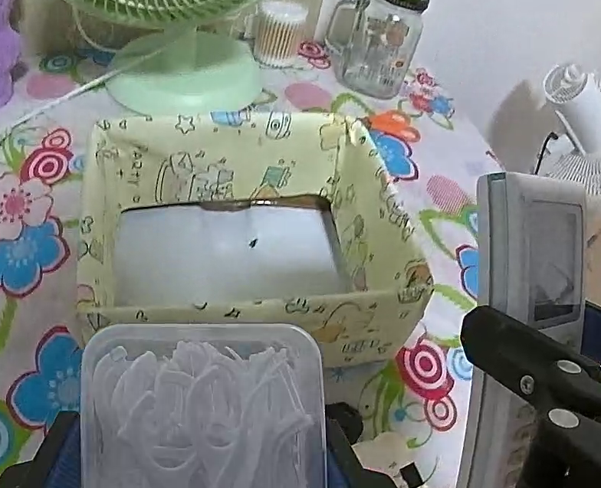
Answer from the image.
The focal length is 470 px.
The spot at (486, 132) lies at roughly 93 cm from the camera.
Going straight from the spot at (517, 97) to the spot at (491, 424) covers 91 cm.
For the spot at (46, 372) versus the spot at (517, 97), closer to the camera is the spot at (46, 372).
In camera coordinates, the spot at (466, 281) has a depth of 42 cm.
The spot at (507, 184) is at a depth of 14 cm.
